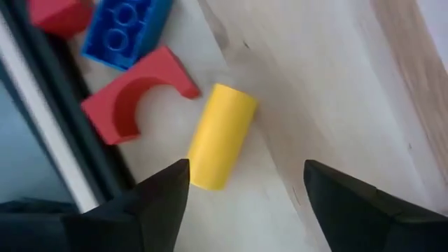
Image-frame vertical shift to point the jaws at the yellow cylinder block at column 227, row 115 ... up
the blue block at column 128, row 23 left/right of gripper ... left
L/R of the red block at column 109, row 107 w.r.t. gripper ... left
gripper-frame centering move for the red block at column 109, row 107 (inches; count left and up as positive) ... [+3.1, +0.8]
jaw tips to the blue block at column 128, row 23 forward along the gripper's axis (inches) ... 2.2
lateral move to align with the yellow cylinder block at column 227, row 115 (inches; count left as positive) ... +0.4
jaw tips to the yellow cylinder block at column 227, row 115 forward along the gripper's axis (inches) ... 1.2
